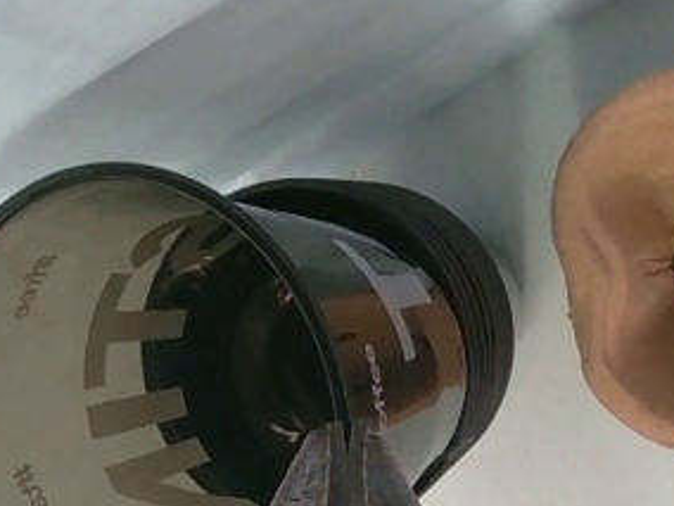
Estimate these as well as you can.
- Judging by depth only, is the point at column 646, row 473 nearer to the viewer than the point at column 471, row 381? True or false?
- False.
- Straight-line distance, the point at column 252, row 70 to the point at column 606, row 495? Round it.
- Just about 9 inches.
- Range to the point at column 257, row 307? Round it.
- It's about 10 inches away.
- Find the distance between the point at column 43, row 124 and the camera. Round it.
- 8 inches.
